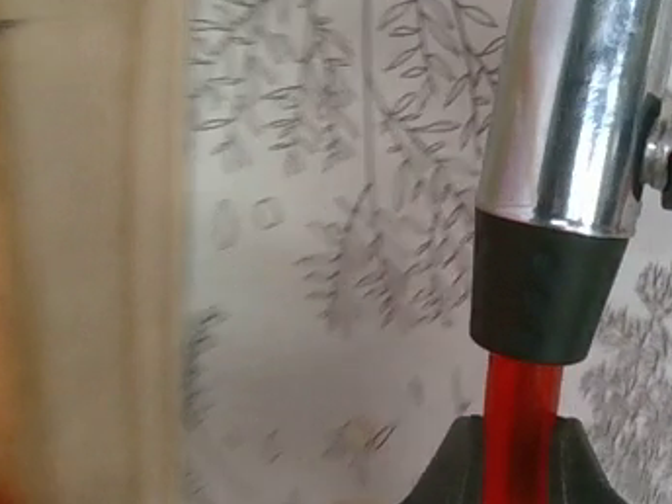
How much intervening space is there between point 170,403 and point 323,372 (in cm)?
4.1

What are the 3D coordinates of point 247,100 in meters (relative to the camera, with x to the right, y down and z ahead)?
(-0.017, -0.031, 0.186)

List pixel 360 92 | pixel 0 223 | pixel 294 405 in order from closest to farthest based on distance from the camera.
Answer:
pixel 0 223
pixel 360 92
pixel 294 405

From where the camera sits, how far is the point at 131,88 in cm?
17.3

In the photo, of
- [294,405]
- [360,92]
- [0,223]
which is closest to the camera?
[0,223]

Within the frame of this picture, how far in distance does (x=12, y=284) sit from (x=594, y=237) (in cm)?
10.1

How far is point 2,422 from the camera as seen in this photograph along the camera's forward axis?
0.169m

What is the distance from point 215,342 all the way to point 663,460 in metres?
0.107

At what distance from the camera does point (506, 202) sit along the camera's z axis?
4.68 inches

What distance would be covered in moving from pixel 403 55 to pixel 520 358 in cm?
7.1

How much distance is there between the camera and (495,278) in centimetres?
12.3

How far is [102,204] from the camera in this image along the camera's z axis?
0.174 metres

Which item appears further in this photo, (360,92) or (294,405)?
(294,405)

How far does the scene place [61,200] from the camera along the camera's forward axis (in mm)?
163

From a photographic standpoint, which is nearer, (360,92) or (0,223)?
(0,223)

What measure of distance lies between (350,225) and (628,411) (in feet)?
0.234

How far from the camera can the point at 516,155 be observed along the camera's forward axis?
117 millimetres

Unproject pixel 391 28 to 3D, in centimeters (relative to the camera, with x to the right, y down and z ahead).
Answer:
(1.2, -4.3, 16.8)

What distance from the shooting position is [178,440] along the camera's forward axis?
0.223 m

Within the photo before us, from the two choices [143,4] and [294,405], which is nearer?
[143,4]

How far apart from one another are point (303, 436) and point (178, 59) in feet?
0.292

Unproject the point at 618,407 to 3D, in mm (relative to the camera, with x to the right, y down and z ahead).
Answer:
(60, 33, 170)

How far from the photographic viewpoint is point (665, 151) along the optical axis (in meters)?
0.114
